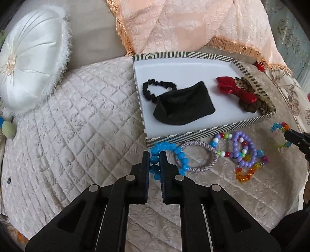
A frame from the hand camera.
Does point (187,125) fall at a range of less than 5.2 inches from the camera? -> no
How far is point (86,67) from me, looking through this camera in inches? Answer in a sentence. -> I'd estimate 13 inches.
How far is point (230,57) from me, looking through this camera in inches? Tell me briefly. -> About 11 inches.
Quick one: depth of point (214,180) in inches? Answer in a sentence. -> It's 6 inches away.
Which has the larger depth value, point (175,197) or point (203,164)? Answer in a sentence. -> Point (203,164) is more distant.
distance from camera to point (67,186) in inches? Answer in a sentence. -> The depth is 6 inches.
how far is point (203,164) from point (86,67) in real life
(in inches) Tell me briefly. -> approx 17 inches
